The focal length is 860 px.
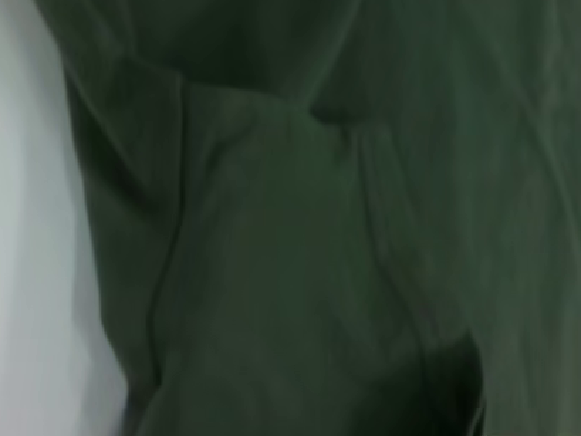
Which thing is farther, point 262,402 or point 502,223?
point 502,223

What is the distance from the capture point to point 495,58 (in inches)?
12.30

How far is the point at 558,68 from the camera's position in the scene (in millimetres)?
337

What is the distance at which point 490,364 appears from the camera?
26.8 centimetres

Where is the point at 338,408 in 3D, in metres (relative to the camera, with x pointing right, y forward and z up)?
(0.012, 0.219, -0.048)

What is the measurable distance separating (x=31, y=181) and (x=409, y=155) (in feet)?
0.41

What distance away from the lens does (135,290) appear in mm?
178

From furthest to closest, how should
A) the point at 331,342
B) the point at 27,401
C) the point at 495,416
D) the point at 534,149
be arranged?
the point at 534,149, the point at 495,416, the point at 331,342, the point at 27,401

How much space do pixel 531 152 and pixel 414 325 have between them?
0.10 metres

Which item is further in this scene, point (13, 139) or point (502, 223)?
point (502, 223)

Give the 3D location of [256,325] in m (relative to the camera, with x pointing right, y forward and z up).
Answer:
(-0.007, 0.189, -0.024)

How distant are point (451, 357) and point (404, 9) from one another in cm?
11.4

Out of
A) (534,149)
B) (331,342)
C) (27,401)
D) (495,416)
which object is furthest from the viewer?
(534,149)

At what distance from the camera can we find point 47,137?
193 mm

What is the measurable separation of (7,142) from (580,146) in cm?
22.4

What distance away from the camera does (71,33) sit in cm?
18.5

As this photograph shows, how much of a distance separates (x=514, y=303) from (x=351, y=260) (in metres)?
0.08

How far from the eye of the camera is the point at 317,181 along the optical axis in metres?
0.22

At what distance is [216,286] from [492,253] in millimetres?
130

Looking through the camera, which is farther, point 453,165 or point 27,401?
point 453,165

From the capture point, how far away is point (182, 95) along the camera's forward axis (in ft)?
0.60

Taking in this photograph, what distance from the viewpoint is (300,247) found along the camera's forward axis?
208 millimetres

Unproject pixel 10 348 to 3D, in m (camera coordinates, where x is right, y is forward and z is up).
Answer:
(-0.058, 0.176, -0.027)
